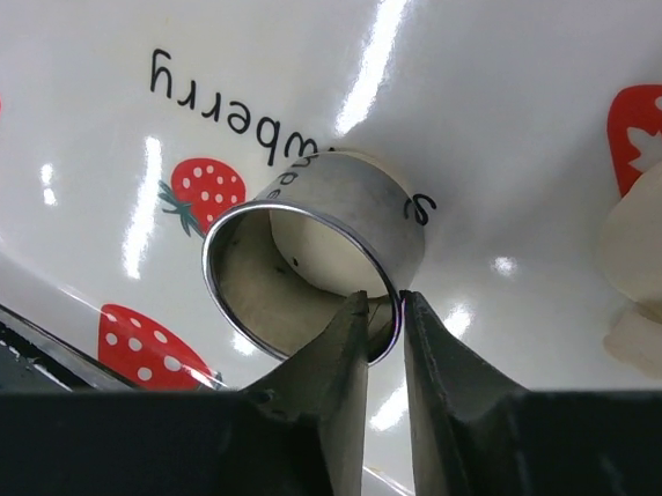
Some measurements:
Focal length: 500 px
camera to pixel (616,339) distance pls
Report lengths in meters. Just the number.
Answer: 0.144
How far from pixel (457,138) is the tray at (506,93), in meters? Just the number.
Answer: 0.018
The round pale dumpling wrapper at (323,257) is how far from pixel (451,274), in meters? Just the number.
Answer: 0.043
